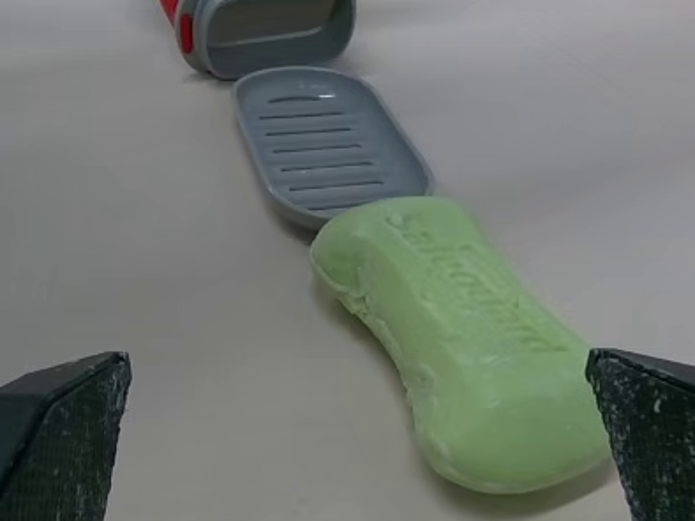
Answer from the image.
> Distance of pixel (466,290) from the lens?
It's roughly 172 mm from the lens.
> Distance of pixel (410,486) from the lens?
It's roughly 150 mm from the lens.
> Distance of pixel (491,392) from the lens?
It's roughly 148 mm from the lens.
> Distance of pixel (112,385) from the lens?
It's roughly 94 mm from the lens.
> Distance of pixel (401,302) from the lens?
It's roughly 173 mm from the lens.
